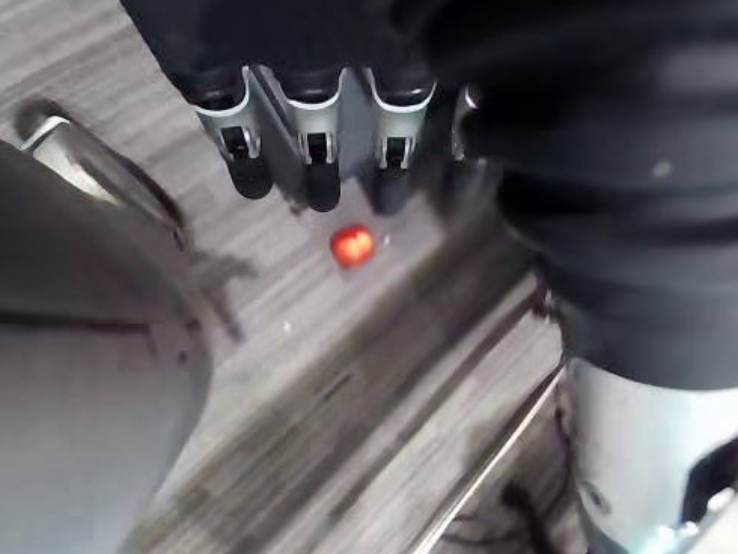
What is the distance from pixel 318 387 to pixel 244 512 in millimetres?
195

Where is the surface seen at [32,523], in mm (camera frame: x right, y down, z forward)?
(-86, 63, 112)

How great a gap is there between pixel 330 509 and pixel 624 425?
2.213ft

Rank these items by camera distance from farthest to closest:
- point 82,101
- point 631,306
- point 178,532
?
point 178,532, point 82,101, point 631,306

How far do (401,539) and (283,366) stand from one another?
36.8 centimetres

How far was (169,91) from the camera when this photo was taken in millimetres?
536

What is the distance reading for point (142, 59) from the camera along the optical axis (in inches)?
20.58

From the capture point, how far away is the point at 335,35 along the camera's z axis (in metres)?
0.078

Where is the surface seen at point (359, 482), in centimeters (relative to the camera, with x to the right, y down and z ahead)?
(-1.5, 31.5, 68.0)

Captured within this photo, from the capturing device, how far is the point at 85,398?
134mm

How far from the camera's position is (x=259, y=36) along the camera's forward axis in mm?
82

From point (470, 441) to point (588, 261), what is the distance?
783 millimetres

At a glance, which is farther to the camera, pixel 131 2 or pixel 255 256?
pixel 255 256

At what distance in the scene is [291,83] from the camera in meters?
0.128

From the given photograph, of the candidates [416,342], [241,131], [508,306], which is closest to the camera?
[241,131]

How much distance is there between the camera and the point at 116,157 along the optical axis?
1.682 feet

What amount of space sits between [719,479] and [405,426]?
0.658 metres

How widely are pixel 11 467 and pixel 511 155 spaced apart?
0.422ft

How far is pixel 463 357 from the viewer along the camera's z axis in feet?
2.486

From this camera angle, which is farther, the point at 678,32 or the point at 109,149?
the point at 109,149

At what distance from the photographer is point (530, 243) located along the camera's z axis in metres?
0.070

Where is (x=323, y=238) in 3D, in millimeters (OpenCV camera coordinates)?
(-64, -53, 645)

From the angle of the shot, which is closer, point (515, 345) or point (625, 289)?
point (625, 289)
